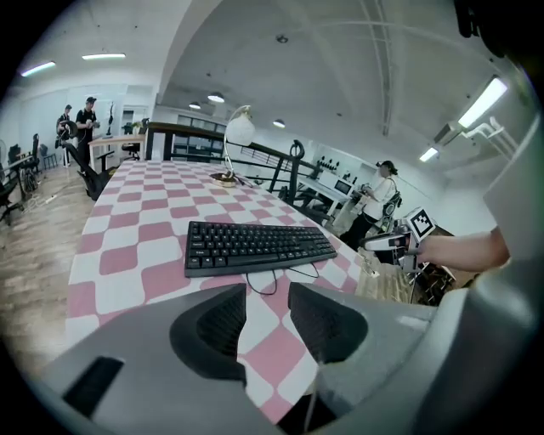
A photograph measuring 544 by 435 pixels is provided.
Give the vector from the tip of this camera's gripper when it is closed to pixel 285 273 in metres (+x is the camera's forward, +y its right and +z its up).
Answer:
(0.182, 0.025, -0.079)

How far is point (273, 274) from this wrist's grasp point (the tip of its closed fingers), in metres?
0.18

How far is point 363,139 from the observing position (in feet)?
13.49

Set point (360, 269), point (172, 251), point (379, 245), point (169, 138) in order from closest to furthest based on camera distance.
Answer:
1. point (172, 251)
2. point (379, 245)
3. point (360, 269)
4. point (169, 138)

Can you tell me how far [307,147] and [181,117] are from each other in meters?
7.09

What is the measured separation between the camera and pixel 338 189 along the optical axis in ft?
6.69

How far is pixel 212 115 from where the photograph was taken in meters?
5.48

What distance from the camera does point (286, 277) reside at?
0.28m

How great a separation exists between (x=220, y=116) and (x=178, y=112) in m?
2.34

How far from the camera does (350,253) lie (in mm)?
475

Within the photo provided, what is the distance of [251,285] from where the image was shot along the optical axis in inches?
9.38

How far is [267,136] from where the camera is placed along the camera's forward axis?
657.5cm

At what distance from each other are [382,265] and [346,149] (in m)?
4.87

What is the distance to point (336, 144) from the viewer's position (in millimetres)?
4931

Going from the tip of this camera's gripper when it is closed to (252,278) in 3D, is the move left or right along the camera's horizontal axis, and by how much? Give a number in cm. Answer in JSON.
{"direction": "left", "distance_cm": 4.6}

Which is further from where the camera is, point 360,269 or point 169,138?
point 169,138

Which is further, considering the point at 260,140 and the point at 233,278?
the point at 260,140

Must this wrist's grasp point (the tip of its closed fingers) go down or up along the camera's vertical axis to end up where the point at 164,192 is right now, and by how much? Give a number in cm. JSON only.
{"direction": "up", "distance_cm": 15.2}

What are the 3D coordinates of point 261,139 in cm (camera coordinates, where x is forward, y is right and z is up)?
(682.2, -57.4, 459.7)

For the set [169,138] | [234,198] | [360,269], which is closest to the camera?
[360,269]

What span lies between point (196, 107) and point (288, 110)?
4.60 metres

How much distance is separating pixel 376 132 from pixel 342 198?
15.365ft

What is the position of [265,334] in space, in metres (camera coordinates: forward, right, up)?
(0.165, -0.009, -0.186)

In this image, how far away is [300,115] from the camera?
4.81 meters

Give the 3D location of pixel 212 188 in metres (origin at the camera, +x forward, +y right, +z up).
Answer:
(0.571, -0.280, 0.143)

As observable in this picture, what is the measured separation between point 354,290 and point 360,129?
6.22 m

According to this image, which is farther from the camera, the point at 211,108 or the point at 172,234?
the point at 211,108
